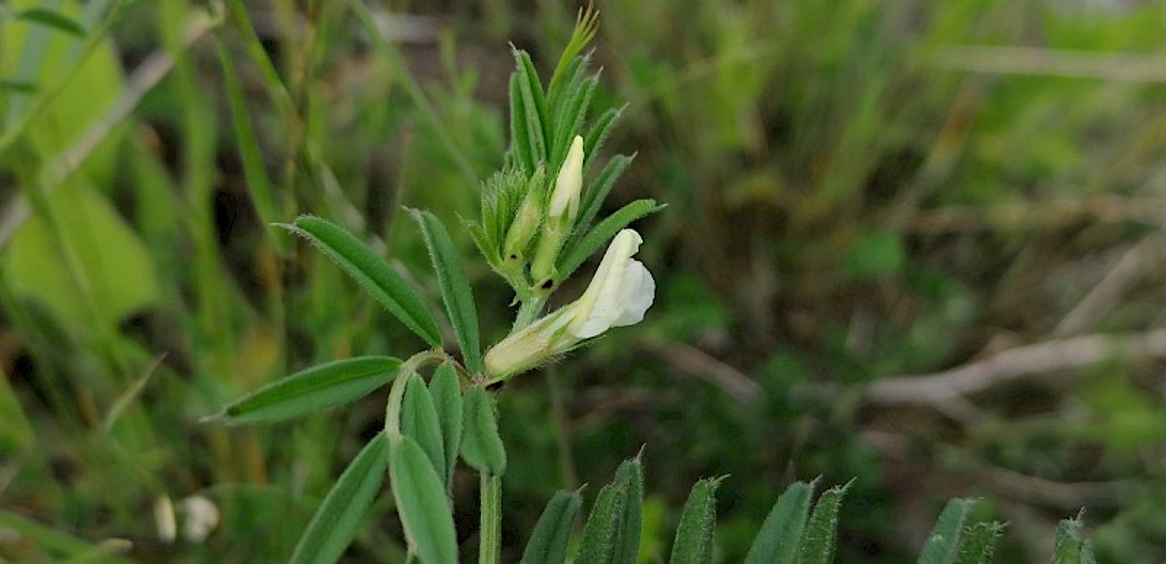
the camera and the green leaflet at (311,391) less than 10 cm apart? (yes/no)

no

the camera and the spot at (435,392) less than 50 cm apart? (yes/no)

yes

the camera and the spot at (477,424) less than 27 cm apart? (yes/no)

yes

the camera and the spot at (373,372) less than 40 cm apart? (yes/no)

yes

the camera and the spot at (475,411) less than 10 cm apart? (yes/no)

no

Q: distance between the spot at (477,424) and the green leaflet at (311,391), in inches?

~0.8 in

